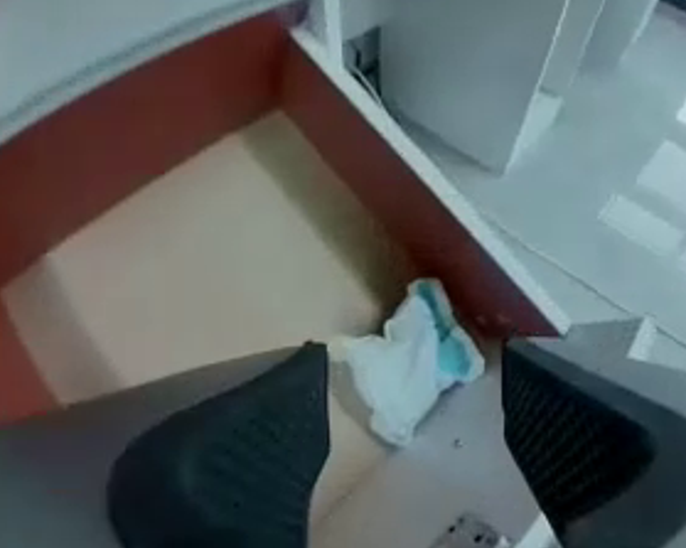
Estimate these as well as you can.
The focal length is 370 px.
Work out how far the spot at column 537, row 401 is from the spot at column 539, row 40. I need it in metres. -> 0.737
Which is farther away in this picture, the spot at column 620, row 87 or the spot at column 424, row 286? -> spot at column 620, row 87
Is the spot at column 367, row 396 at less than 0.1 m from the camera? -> No.
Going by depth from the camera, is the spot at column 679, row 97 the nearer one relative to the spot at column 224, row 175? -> No.
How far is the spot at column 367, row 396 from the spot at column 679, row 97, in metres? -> 1.739
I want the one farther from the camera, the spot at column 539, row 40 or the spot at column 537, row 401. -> spot at column 539, row 40
